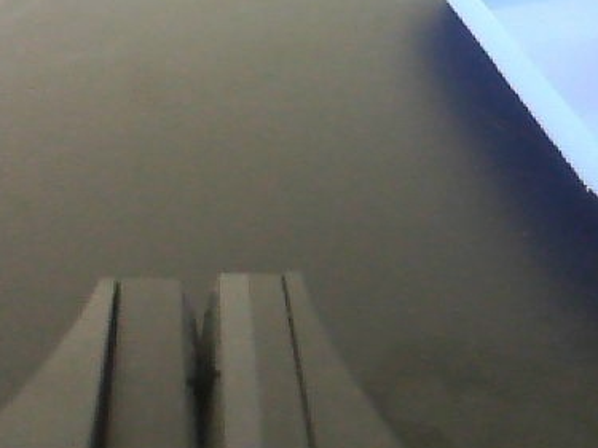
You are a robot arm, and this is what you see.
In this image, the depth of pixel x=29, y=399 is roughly 8 cm.
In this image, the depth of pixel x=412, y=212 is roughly 31 cm.
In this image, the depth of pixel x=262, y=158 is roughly 34 cm.
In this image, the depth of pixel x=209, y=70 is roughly 40 cm.
